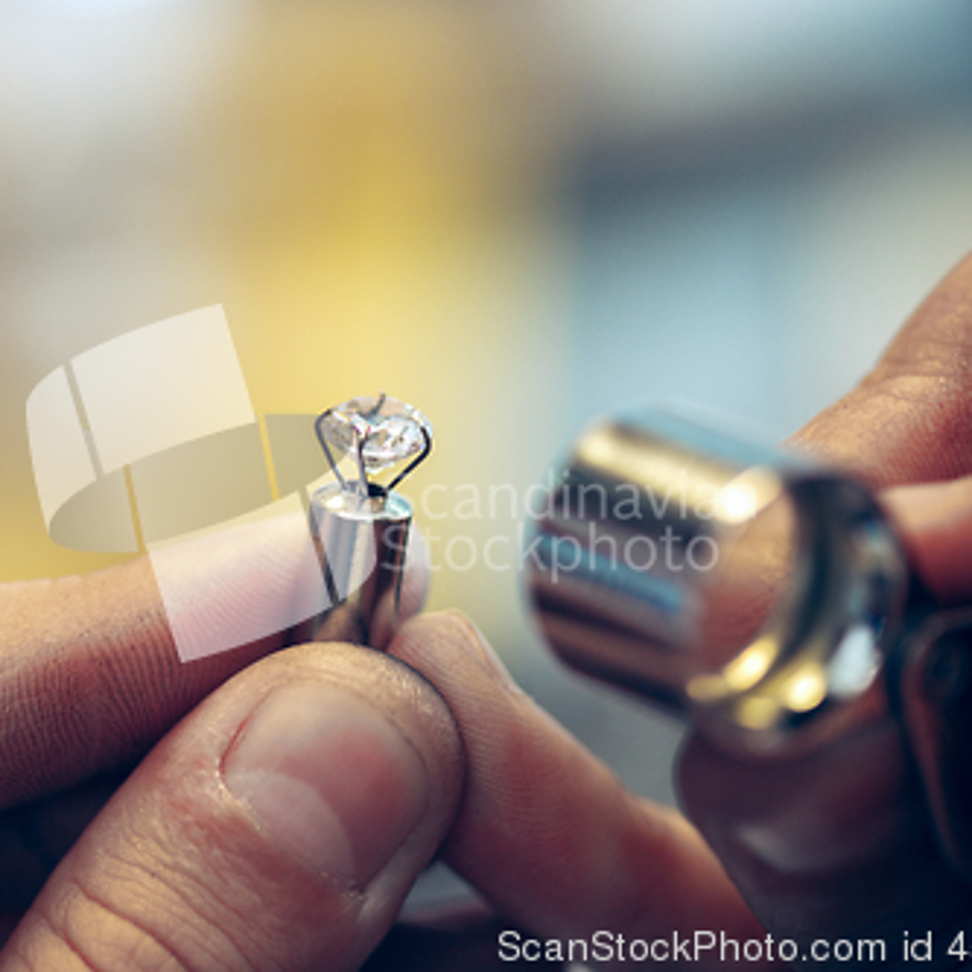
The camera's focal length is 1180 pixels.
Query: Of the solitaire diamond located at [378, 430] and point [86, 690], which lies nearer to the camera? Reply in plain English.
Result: the solitaire diamond located at [378, 430]
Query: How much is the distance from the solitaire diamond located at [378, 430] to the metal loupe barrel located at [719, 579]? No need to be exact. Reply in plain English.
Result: About 3 cm apart.
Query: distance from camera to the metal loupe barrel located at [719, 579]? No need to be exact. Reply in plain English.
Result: About 7 cm.
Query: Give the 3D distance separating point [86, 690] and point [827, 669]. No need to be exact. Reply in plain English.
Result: About 7 cm apart.
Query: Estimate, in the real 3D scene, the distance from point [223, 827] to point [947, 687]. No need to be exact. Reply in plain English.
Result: Somewhere around 5 cm.
